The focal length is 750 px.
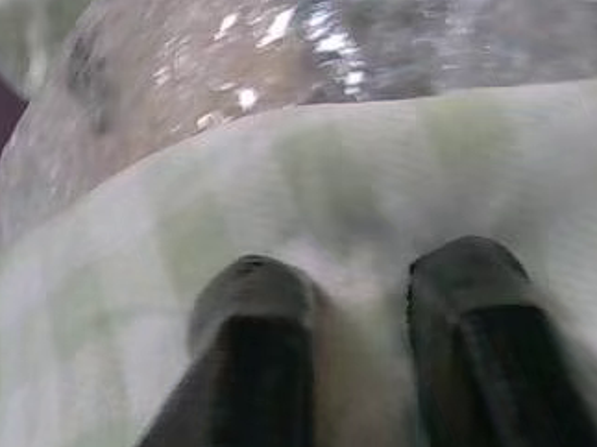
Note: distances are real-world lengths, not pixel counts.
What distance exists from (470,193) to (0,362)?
0.073m

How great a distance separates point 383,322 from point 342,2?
0.063 m

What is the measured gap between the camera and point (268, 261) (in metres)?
0.096

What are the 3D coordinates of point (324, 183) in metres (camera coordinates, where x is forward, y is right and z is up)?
(0.103, 0.004, 0.005)

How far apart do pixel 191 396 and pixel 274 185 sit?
44mm

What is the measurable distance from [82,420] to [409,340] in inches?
1.75

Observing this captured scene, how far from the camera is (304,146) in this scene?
105 mm

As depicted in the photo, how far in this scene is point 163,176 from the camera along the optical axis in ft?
0.373

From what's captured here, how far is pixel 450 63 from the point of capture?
119mm

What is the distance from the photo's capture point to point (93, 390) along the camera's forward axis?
0.101m

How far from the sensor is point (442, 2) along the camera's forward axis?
125mm

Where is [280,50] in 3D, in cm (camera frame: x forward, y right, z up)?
(13.1, -0.3, 3.0)

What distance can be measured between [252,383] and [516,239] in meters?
0.046

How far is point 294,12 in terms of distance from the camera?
5.25 inches

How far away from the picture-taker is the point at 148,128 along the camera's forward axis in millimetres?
140

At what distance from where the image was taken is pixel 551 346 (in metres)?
0.071

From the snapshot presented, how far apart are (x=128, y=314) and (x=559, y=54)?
0.254 feet

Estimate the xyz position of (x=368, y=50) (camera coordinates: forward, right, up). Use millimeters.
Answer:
(125, 12, 29)
